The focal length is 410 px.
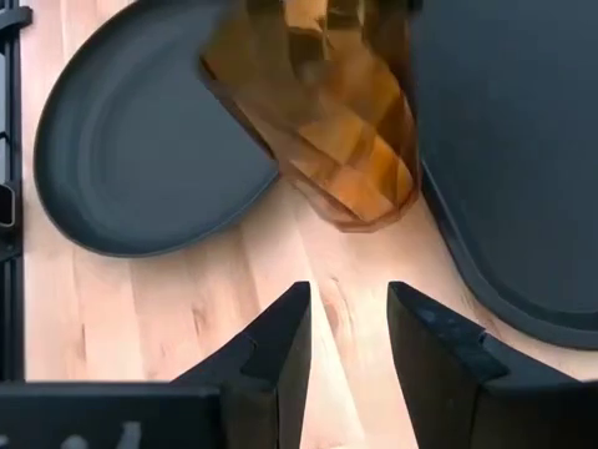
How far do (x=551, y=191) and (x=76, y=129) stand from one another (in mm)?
386

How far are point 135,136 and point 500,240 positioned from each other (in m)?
0.306

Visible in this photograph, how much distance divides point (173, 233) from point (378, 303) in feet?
0.530

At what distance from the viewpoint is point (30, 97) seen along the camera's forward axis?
440mm

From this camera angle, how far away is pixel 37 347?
32.9 cm

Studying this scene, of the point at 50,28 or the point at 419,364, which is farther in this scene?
the point at 50,28

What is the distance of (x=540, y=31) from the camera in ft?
0.920

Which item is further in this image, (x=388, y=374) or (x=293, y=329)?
(x=388, y=374)

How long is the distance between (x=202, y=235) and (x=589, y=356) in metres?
0.247

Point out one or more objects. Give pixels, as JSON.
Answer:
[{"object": "cup", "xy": [332, 125]}]

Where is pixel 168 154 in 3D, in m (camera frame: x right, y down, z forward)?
(-0.109, -0.059, 0.344)

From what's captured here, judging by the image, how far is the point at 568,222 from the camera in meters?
0.236

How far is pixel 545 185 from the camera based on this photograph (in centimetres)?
24.7

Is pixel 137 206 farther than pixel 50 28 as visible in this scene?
No

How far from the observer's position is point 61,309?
0.334 m

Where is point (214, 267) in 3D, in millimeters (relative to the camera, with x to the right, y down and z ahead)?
(-62, 32, 303)

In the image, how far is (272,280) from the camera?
0.939 feet

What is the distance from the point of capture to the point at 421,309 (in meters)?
0.085
